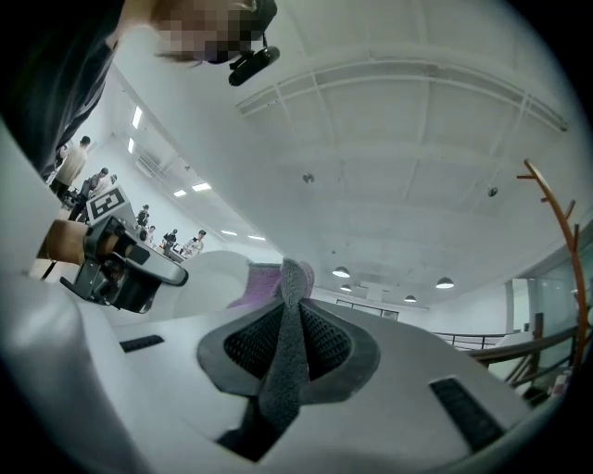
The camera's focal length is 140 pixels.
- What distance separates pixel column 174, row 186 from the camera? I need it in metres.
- 4.97 m
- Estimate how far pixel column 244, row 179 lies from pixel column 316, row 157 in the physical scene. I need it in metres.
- 1.50 m
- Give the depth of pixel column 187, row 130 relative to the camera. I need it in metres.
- 1.42 m
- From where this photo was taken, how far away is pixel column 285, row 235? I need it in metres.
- 3.90 m
